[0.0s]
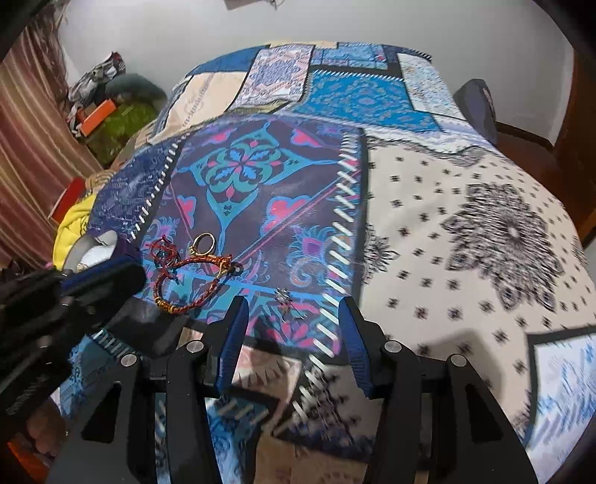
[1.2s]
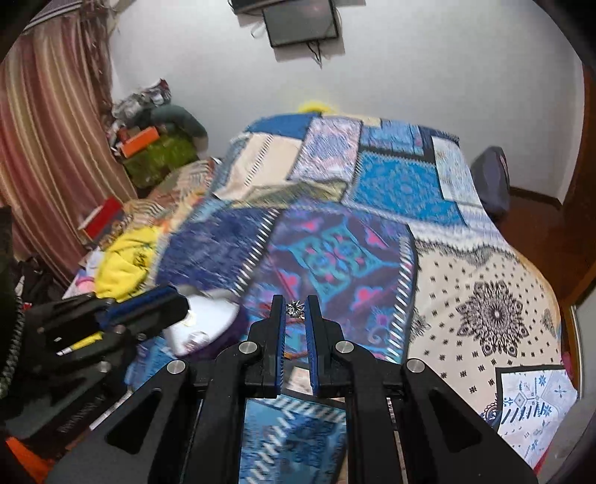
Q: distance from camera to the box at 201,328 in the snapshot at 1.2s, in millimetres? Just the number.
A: 225
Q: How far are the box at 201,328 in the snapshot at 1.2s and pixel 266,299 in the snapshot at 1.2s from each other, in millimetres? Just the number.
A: 87
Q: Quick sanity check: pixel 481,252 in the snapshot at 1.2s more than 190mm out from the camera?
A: yep
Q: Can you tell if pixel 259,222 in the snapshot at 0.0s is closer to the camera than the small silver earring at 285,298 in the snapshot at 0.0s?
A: nope
